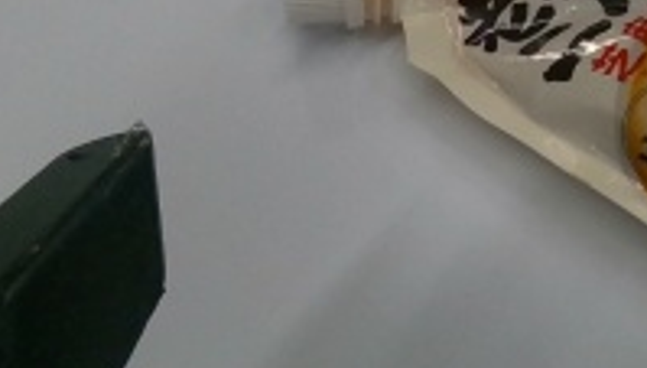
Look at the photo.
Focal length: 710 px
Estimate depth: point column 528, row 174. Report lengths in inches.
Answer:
5.8 in
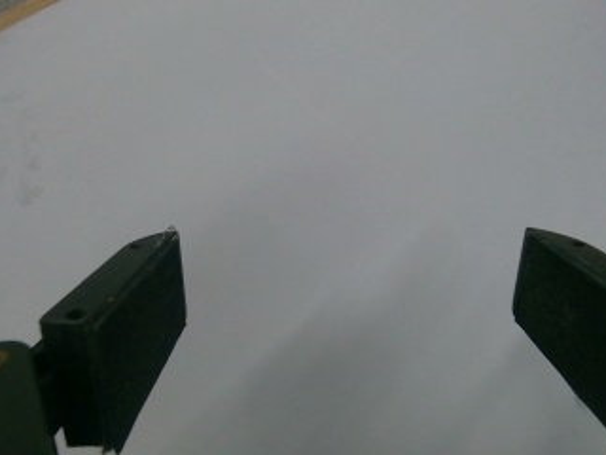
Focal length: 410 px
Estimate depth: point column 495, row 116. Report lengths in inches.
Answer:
7.2 in
